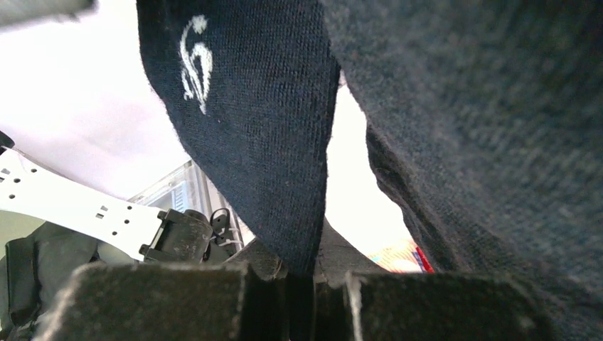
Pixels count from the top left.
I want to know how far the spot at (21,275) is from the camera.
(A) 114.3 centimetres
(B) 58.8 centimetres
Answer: (B) 58.8 centimetres
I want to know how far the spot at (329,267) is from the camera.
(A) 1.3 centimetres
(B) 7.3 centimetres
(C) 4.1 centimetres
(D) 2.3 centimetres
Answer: (B) 7.3 centimetres
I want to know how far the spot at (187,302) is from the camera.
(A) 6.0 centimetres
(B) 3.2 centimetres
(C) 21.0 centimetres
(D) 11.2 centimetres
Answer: (B) 3.2 centimetres
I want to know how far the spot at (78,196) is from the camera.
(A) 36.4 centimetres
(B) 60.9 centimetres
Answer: (A) 36.4 centimetres
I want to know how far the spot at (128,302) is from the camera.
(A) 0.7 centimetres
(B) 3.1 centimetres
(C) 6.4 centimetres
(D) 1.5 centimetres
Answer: (B) 3.1 centimetres
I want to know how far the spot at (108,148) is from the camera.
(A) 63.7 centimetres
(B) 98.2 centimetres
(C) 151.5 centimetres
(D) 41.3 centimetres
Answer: (A) 63.7 centimetres
